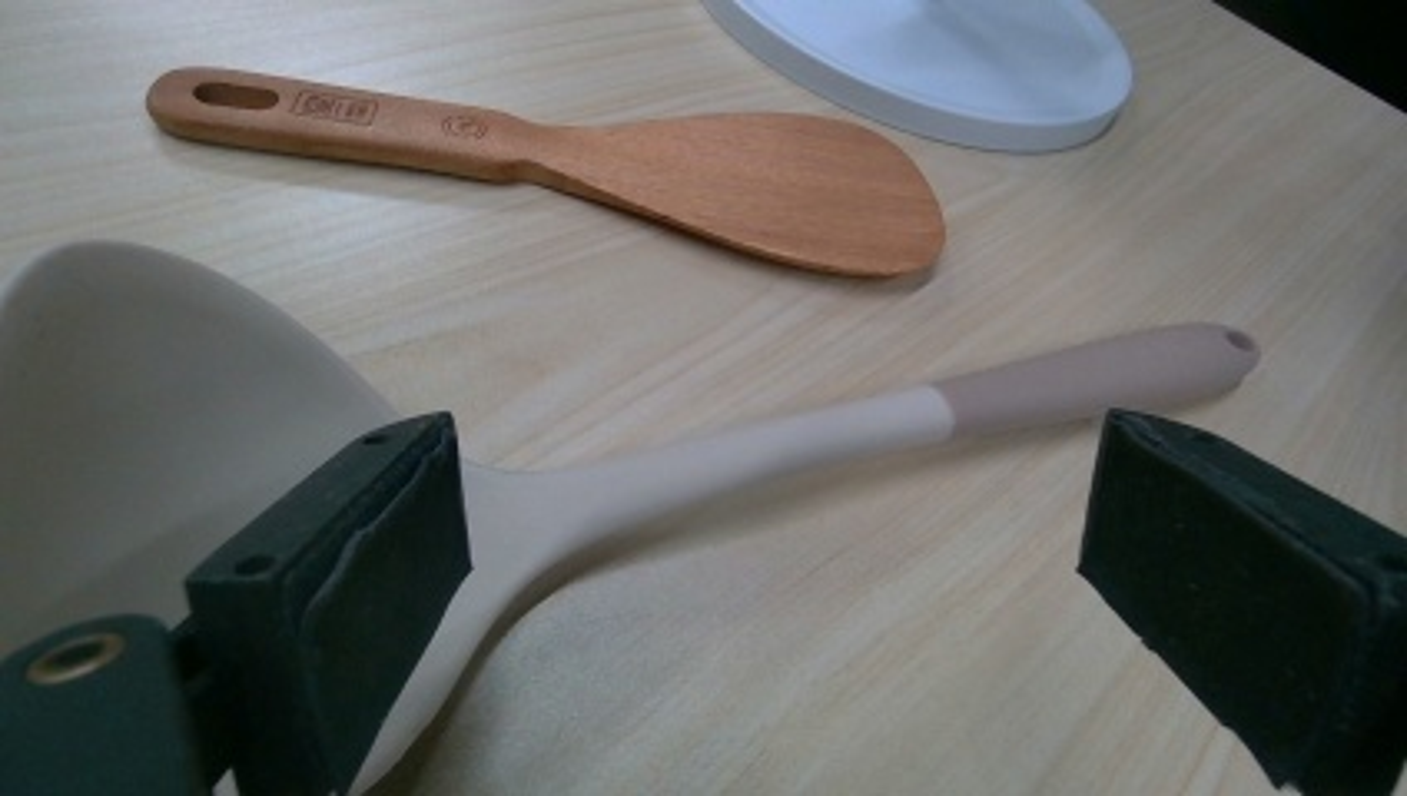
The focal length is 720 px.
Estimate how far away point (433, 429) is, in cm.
8.8
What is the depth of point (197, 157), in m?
0.182
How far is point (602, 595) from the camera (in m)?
0.140
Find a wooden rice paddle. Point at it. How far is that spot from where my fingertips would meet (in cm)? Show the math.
Where the fingertips would meet: at (769, 439), depth ≈ 11.2 cm
Wooden rice paddle: at (665, 164), depth ≈ 21.4 cm
Forward = object depth − fingertip depth = 21.4 − 11.2 = 10.2 cm
Right of the fingertips ≈ -2.1 cm
Down from the fingertips ≈ -7.6 cm
Total distance = √(forward² + right² + down²) = √(10.2² + (-2.1)² + (-7.6)²) = 12.9 cm
